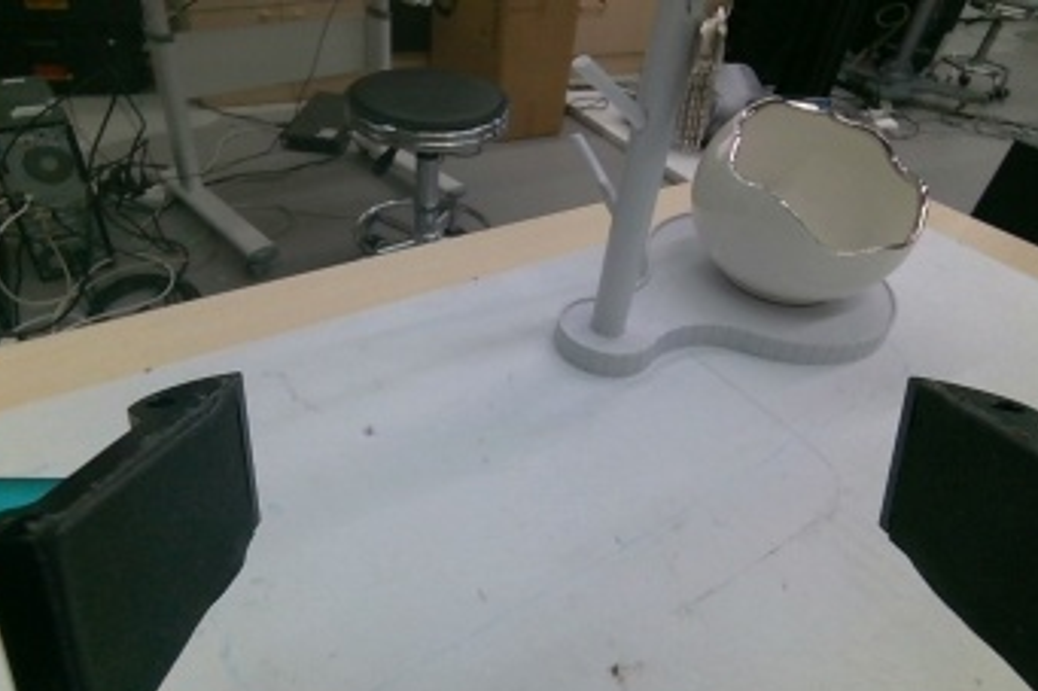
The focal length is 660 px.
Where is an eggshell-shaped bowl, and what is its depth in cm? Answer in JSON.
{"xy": [796, 245], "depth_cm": 36.5}
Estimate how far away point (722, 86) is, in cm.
214.7
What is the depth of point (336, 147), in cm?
207.2
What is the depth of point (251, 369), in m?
0.346
